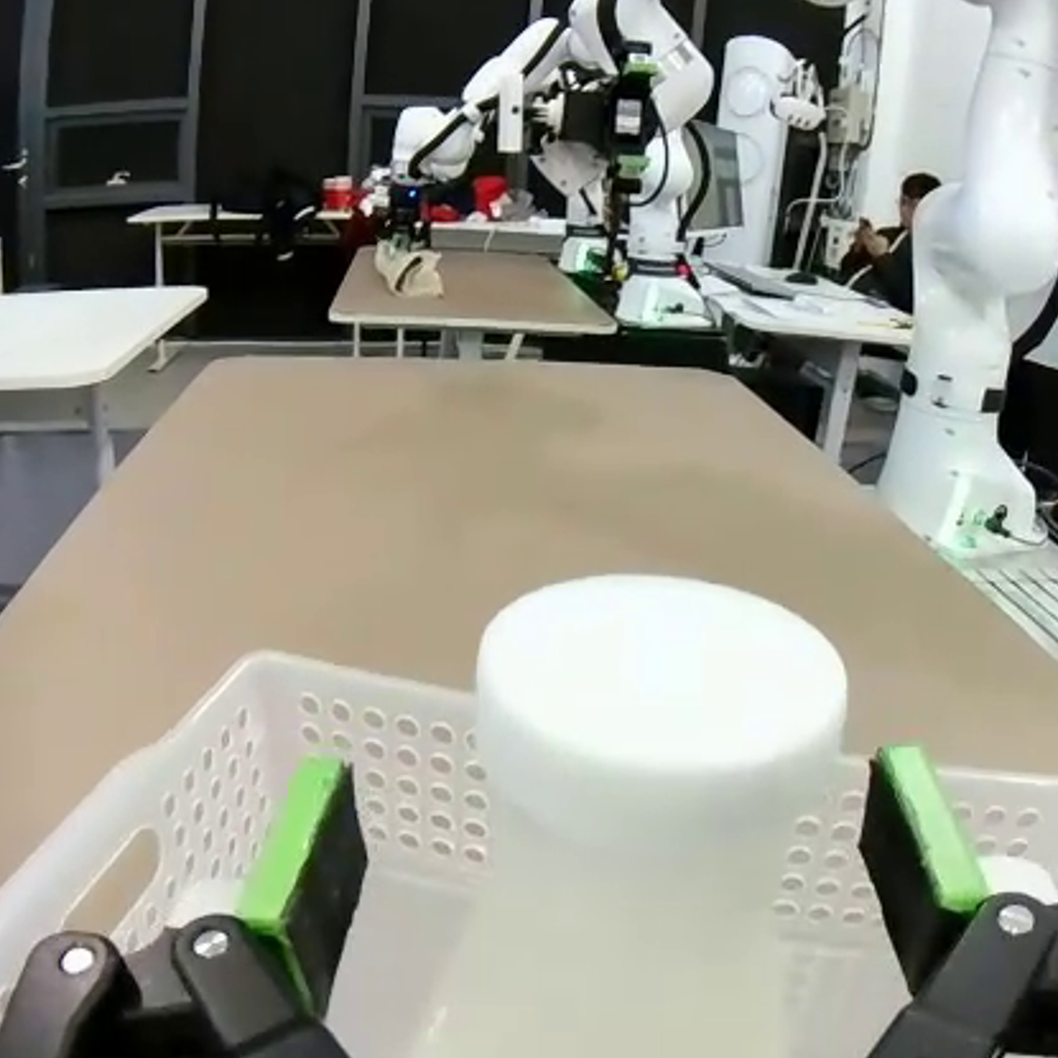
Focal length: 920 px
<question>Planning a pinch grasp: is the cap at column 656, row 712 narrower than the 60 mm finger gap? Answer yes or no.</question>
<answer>Yes.</answer>
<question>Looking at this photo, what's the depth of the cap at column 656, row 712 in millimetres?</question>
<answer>117 mm.</answer>
